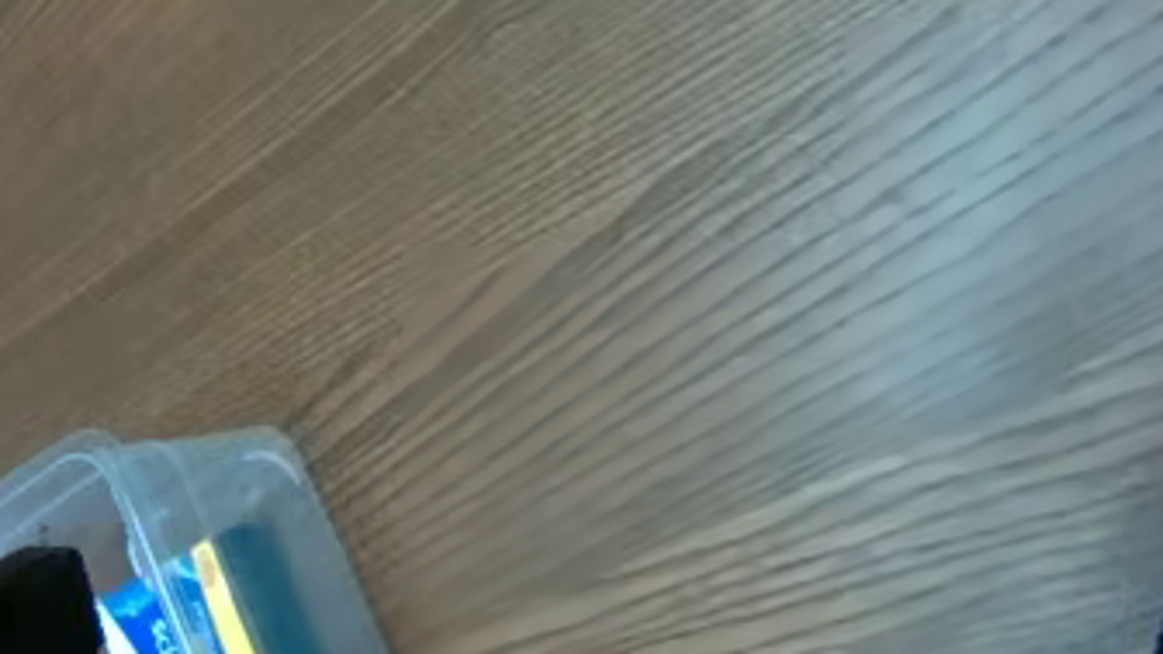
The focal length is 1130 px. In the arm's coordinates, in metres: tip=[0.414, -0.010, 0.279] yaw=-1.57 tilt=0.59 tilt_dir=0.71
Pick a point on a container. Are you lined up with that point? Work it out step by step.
Container: at (195, 510)
Where the gripper would land: (980, 317)
Error right in the image ≈ -0.270 m
Error up in the image ≈ -0.077 m
Image right, in the arm's axes = (cos(yaw), sin(yaw)) = (cos(-1.57), sin(-1.57)) = (0.001, -1.000)
Image up, in the arm's axes = (-sin(yaw), cos(yaw)) = (1.000, 0.001)
Move = error right × image right + error up × image up = -0.270 × (0.001, -1.000) + (-0.077) × (1.000, 0.001) = (-0.077, 0.270) m
Goal = tip + move = (0.414, -0.010) + (-0.077, 0.270) = (0.337, 0.260) m
Distance to move = √((-0.077)² + 0.270²) = 0.281 m
Lined up (within 0.02 m)? 0.281 ≥ 0.02, so no
